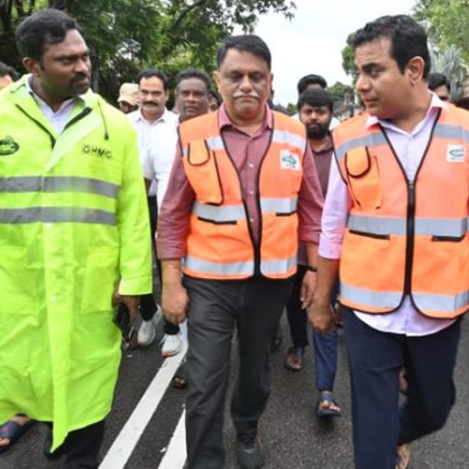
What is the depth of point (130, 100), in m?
6.191
